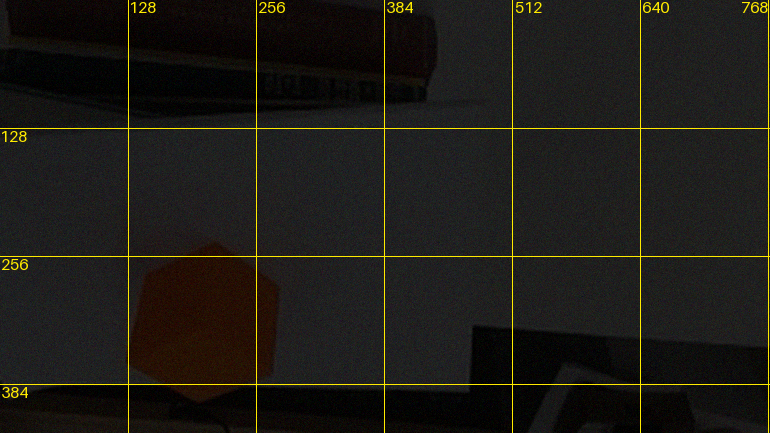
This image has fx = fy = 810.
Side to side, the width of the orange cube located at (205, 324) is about 6.8 cm.
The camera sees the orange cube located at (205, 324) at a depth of 36.8 cm.
